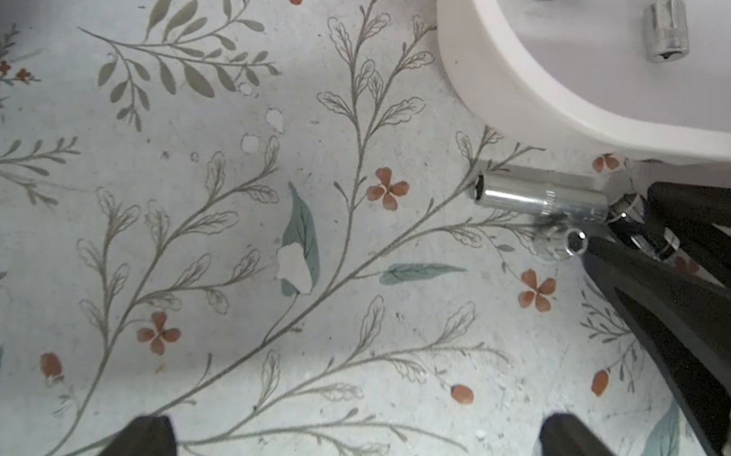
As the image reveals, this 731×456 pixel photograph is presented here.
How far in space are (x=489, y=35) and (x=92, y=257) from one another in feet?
0.452

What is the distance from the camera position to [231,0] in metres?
0.174

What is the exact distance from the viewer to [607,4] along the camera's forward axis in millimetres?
182

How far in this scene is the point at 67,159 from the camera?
0.549 ft

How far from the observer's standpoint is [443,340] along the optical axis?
6.97 inches

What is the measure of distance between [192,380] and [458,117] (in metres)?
0.120

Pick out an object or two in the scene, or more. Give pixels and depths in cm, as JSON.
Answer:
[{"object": "long screw", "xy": [537, 198], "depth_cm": 17.9}, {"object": "small screw", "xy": [567, 243], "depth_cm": 18.0}, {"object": "leafy desktop", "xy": [146, 175], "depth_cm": 17.0}]

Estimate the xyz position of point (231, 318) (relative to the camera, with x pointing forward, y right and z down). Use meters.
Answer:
(0.171, -0.044, 0.026)

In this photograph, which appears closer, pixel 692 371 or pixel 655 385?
pixel 692 371

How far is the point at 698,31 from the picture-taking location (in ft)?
0.603

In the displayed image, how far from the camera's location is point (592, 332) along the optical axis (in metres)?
0.181

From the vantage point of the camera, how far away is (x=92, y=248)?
0.168m

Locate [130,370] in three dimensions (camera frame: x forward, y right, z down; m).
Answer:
(0.168, -0.074, 0.040)

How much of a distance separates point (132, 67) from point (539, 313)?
0.160 meters

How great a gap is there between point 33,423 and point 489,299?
14.7 cm

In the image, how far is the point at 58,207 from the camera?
0.167 metres
